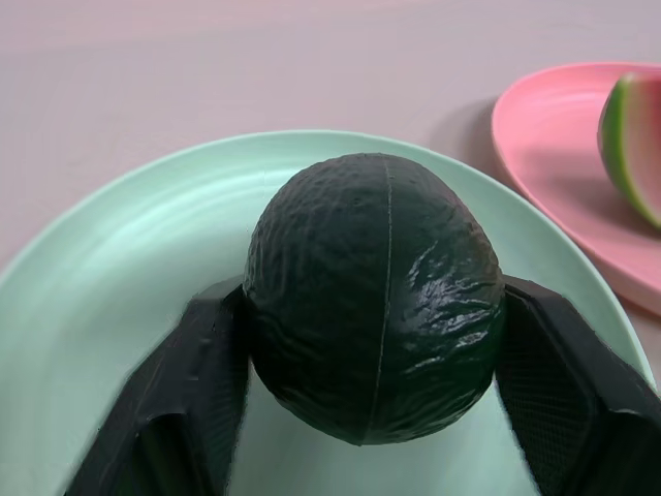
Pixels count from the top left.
Find the depth of the dark green avocado at (378, 296). (in cm) No need to be exact. Reply in plain English.
Answer: It's roughly 7 centimeters from the lens.
Range to pixel (371, 246), in cm? No need to be exact. Reply in plain English.
Answer: Roughly 7 centimeters from the viewpoint.
Can you tell how far pixel (192, 205) is from the camera, in cm? No need to be exact. Reply in plain English.
Answer: The depth is 18 centimeters.
Looking at this photo, what's the depth of pixel (161, 357), in cm? No need to be exact. Reply in plain English.
Answer: Roughly 7 centimeters from the viewpoint.
Can you estimate how far pixel (37, 421) is from the dark green avocado at (378, 296), in cm? No need to be exact. Reply in plain English.
Answer: That's roughly 12 centimeters.
Find which of pixel (123, 275) and pixel (552, 99) lies farther from the camera. Reply in plain English.
Answer: It's pixel (552, 99).
how far is pixel (161, 357) from pixel (552, 99) in real life
(in cm) No need to be exact. Reply in plain English.
Answer: Around 27 centimeters.
